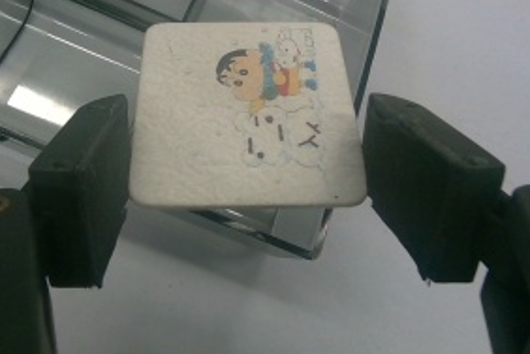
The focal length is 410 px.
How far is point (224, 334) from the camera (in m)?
0.141
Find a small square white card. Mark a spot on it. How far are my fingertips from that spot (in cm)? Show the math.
Where the fingertips would meet: pixel (249, 151), depth ≈ 11.2 cm
Small square white card: pixel (247, 134), depth ≈ 9.2 cm
Forward = object depth - fingertip depth = 9.2 - 11.2 = -2.0 cm
Right of the fingertips ≈ -0.2 cm
Down from the fingertips ≈ -0.5 cm
Straight-line distance = √(forward² + right² + down²) = √((-2.0)² + (-0.2)² + (-0.5)²) = 2.1 cm
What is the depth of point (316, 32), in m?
0.106
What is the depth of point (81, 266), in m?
0.070
